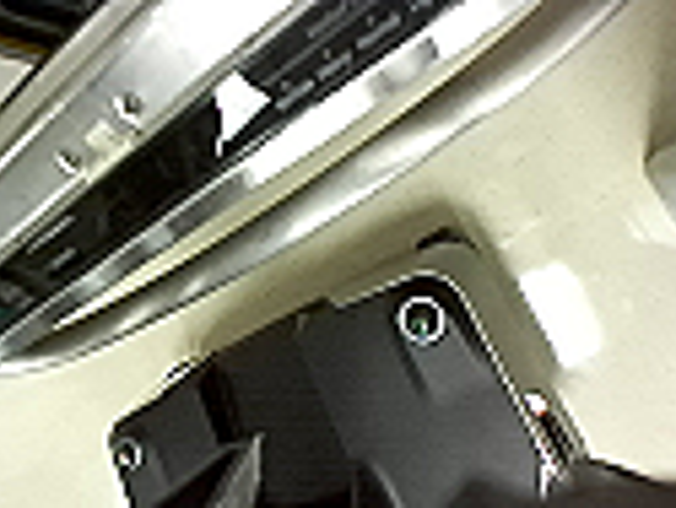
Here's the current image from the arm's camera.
farther-by pixel column 521, row 143 vs pixel column 148, row 105 - 57.9 cm
pixel column 478, row 105 depth (from camera) - 23.0 cm
nearer the camera, pixel column 419, row 143 or pixel column 256, row 299 - Pixel column 419, row 143
